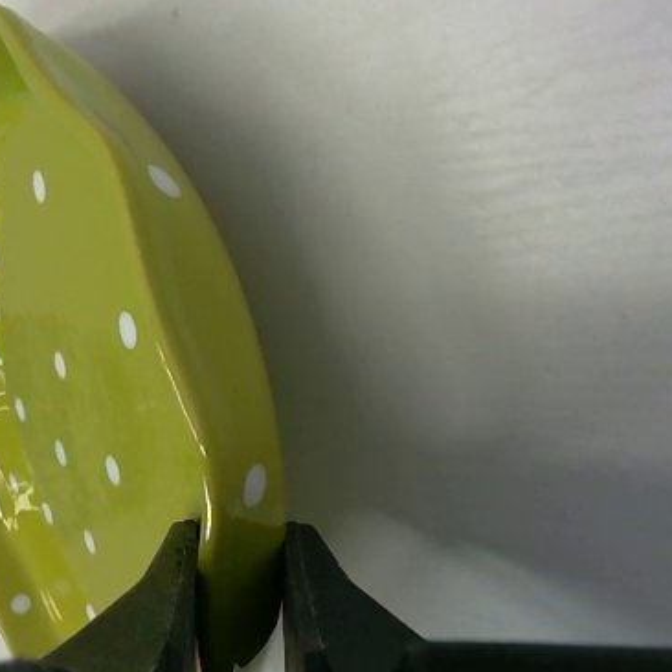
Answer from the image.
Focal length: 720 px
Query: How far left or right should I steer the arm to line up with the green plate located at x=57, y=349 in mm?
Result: Around 53 mm left.
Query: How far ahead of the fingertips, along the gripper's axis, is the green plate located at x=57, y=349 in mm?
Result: I'd say 74 mm.
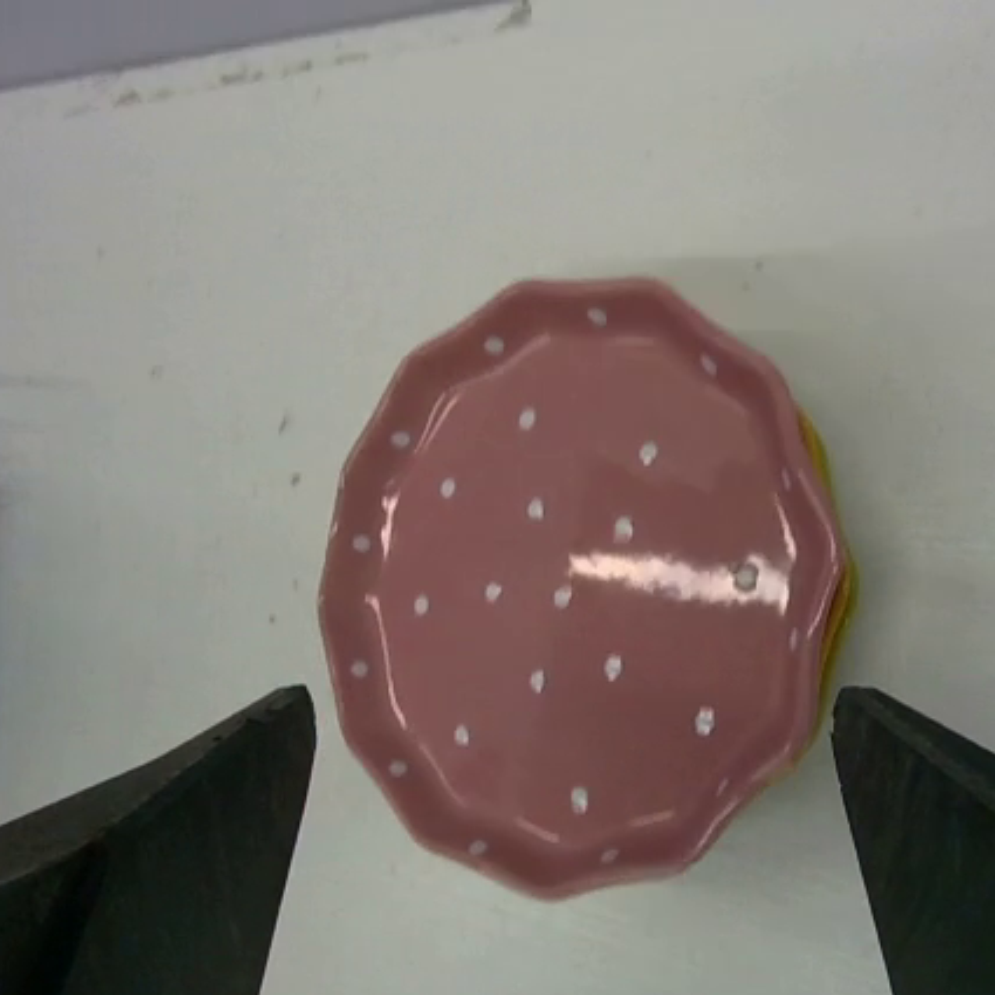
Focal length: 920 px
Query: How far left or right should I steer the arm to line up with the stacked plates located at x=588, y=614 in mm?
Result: Around 5 mm right.
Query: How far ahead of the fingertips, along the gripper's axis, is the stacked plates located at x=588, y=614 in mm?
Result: I'd say 96 mm.
